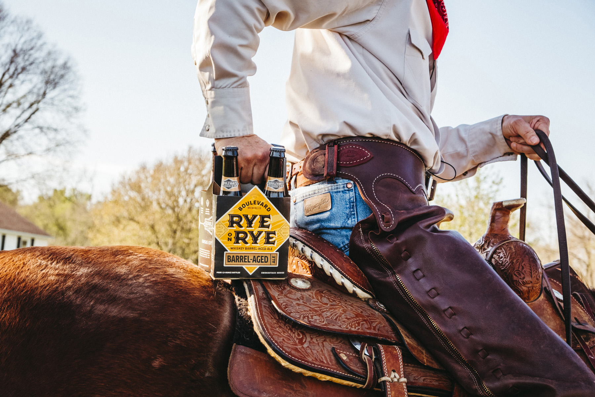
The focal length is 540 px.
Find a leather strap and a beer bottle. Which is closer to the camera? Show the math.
Leather strap: at (560, 221), depth ≈ 114.1 cm
Beer bottle: at (276, 174), depth ≈ 93.5 cm
Comparison: 93.5 < 114.1
Closer to the camera: beer bottle
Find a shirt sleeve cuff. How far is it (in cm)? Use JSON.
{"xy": [227, 113], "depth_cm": 96.0}
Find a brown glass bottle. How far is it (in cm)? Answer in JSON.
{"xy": [230, 172], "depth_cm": 91.0}
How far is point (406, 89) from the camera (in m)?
1.103
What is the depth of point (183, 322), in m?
0.872
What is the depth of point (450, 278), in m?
0.929
